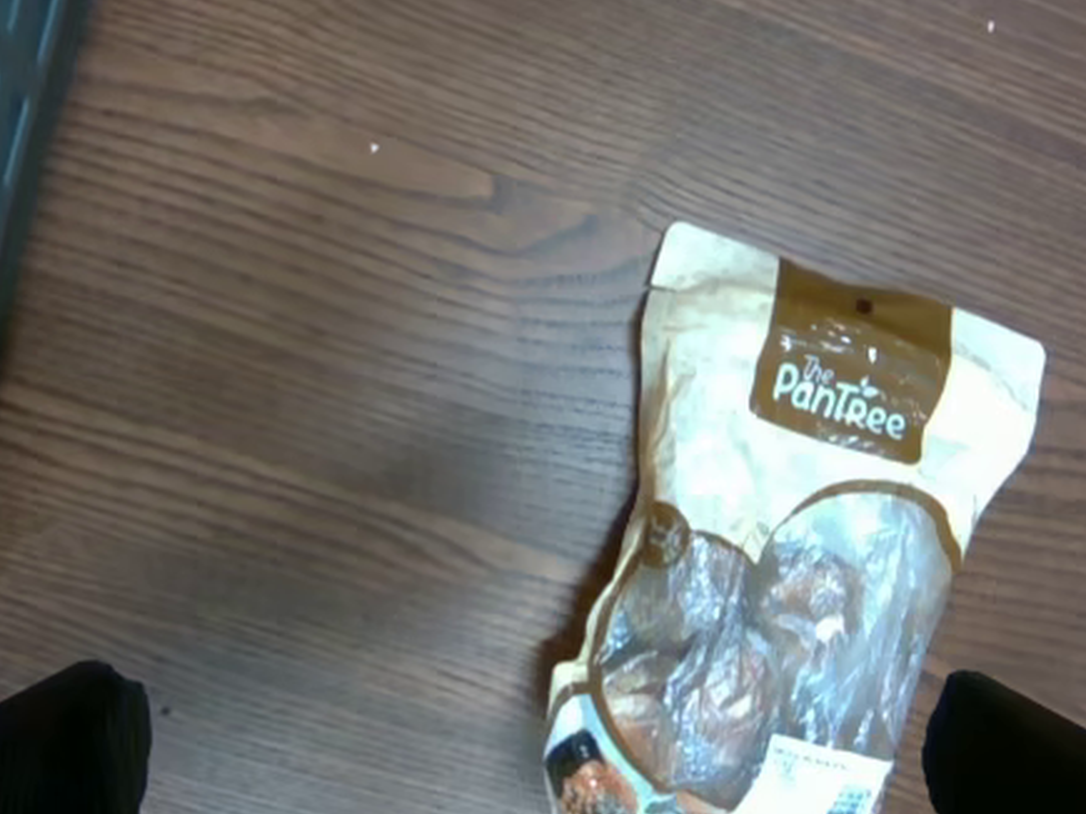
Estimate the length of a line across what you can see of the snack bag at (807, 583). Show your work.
Physical size: about 11.8 cm
Edges: (624, 538), (939, 616)
Size in pixels = sqrt((939 - 624)^2 + (616 - 538)^2) = 325 px
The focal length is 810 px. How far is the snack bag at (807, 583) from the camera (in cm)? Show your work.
Distance = focal length * physical size / size in pixels = 810 * 11.8 / 325 = 29.4 cm
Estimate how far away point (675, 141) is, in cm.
29.9
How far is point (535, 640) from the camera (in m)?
0.304
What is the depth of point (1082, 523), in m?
0.324
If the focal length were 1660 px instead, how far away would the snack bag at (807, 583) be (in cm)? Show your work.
Distance = focal length * physical size / size in pixels = 1660 * 11.8 / 325 = 60.3 cm
